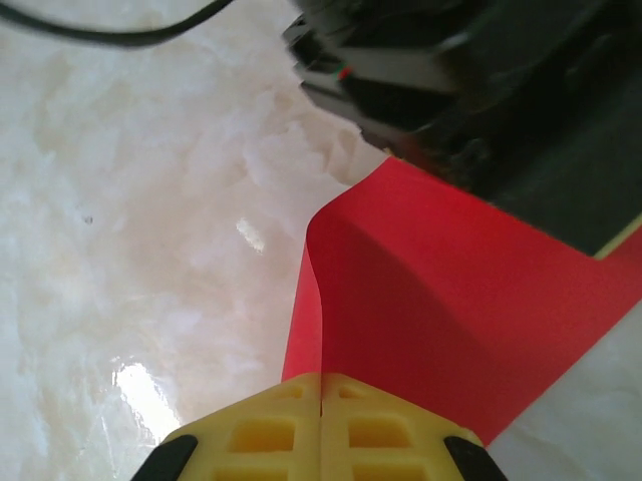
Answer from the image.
Distance from camera to the spot at (x=175, y=279): does it exceed 0.3 meters?
Answer:
No.
Tell which is farther away: the spot at (x=574, y=228) or the spot at (x=324, y=239).
Answer:
The spot at (x=324, y=239).
Where along the depth axis is the paper at (x=440, y=291), counting from the camera?
Answer:
0.140 meters.
